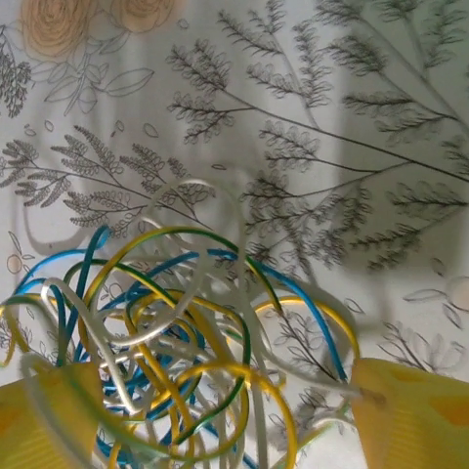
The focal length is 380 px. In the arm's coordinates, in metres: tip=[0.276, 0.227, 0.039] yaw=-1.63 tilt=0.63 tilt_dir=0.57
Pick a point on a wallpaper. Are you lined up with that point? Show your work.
Wallpaper: at (362, 124)
Spot straight below the gripper: (246, 364)
Offset right in the image ≈ 0.033 m
Offset up in the image ≈ 0.066 m
Image right, in the arm's axes = (cos(yaw), sin(yaw)) = (cos(-1.63), sin(-1.63)) = (-0.059, -0.998)
Image up, in the arm's axes = (-sin(yaw), cos(yaw)) = (0.998, -0.059)
Move = offset right × image right + offset up × image up = 0.033 × (-0.059, -0.998) + 0.066 × (0.998, -0.059) = (0.064, -0.037) m
Goal = tip + move = (0.276, 0.227) + (0.064, -0.037) = (0.340, 0.190) m
Length of the move = √(0.064² + (-0.037)²) = 0.074 m
Lined up (within 0.02 m)? 0.074 ≥ 0.02, so no
